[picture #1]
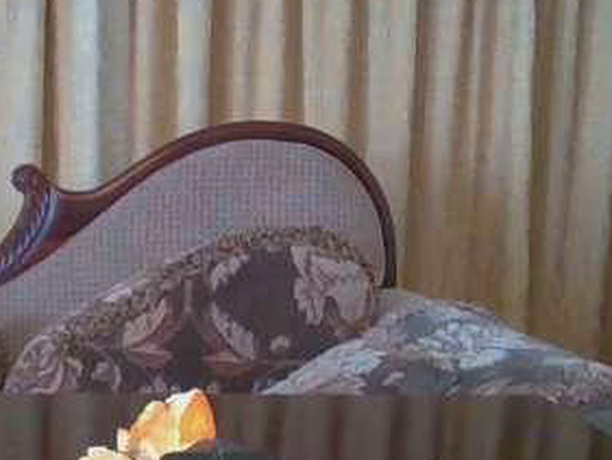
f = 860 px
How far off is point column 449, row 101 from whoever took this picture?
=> 2.58 m.
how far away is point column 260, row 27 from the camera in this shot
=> 2.43 m.
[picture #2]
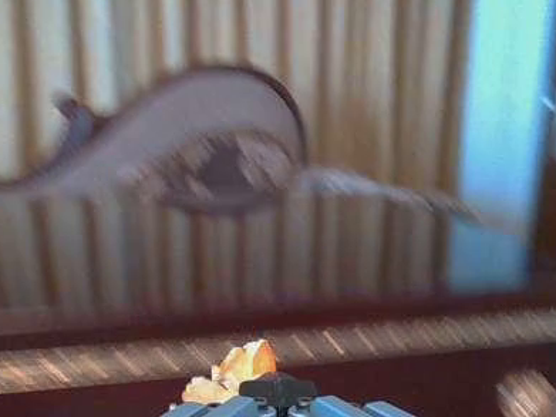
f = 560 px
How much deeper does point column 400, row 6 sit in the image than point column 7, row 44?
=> 0.44 m.
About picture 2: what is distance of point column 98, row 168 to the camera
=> 1.81 m.
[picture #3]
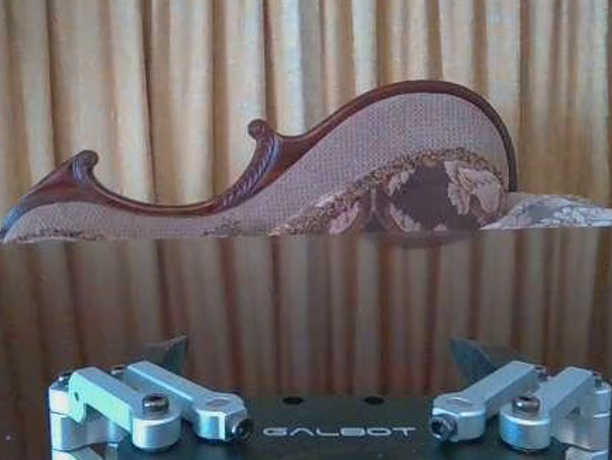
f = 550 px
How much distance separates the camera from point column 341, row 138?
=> 1.74 m.
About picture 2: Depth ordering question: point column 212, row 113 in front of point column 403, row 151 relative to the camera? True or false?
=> True.
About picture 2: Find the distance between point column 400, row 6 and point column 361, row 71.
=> 0.33 m.
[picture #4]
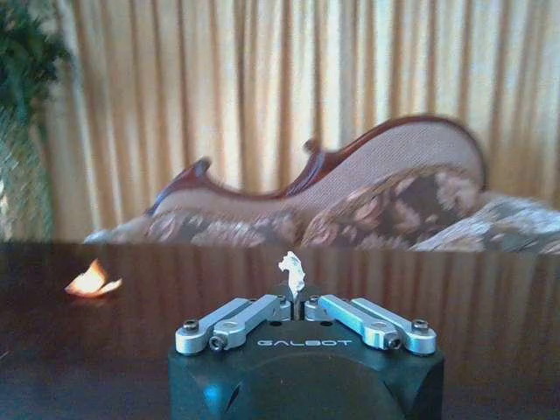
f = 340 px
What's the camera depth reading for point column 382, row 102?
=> 2.09 m.
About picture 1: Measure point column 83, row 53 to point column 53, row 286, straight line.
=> 0.77 m.
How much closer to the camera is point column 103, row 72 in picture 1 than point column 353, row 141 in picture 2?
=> 0.45 m.
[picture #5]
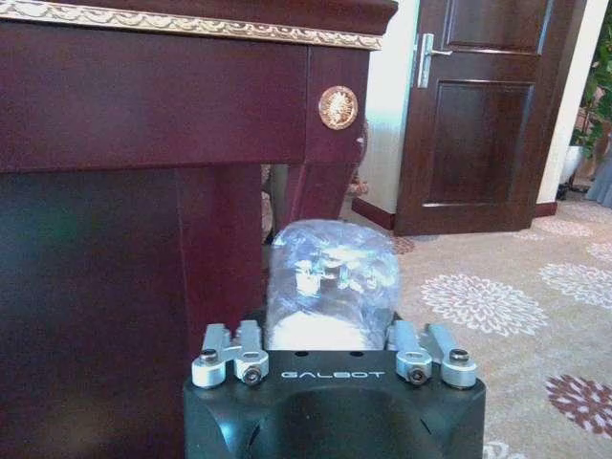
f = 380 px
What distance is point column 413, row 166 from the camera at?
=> 1.73 m.
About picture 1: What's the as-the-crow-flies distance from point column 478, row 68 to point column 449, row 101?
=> 0.13 m.
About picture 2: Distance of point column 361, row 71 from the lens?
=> 2.66 m.
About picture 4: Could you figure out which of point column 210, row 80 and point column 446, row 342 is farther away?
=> Point column 210, row 80.
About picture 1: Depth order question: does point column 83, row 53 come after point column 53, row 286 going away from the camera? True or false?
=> True.
